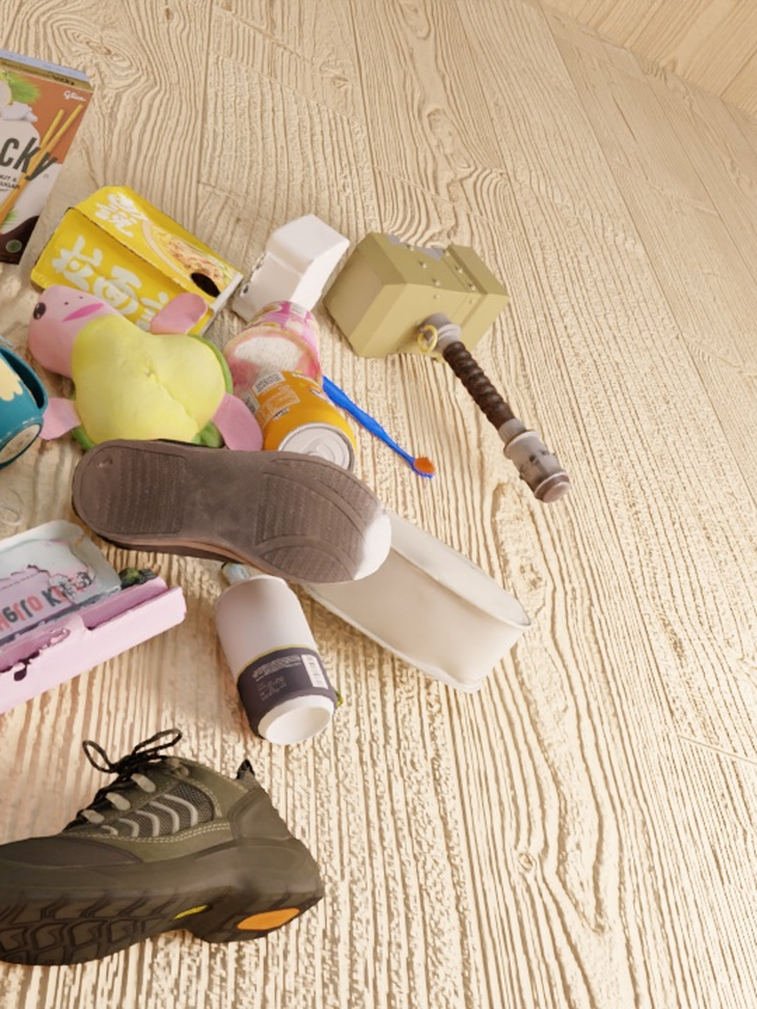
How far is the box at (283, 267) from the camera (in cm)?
129.8
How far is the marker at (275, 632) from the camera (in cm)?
99.2
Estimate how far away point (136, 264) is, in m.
1.201
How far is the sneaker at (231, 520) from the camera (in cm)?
94.8
